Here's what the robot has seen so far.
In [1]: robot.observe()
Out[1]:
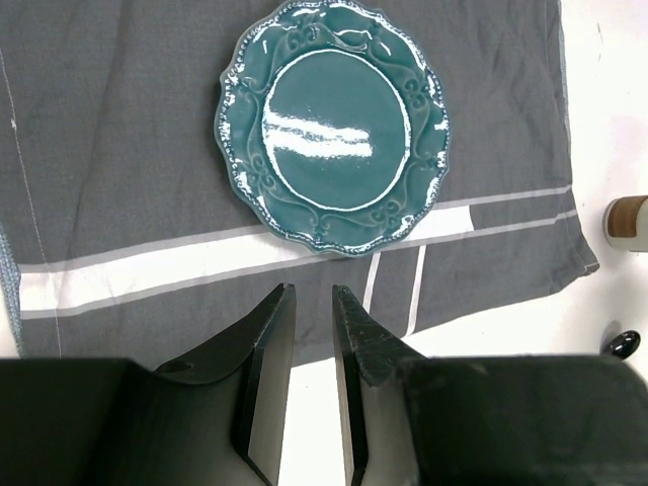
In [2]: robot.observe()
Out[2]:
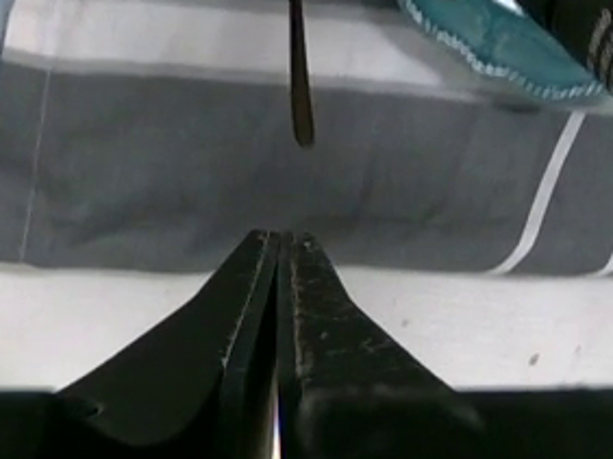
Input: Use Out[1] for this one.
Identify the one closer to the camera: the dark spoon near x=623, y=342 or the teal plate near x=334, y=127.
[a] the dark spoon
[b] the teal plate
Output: b
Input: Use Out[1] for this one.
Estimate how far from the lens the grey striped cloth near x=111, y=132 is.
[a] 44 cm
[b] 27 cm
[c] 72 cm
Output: b
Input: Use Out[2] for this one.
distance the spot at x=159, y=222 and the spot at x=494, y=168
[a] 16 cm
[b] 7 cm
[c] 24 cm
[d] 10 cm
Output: a
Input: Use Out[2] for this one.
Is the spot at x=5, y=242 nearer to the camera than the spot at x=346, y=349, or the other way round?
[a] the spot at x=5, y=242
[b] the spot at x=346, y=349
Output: b
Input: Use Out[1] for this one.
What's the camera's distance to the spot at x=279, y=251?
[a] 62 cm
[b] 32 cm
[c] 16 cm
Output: b
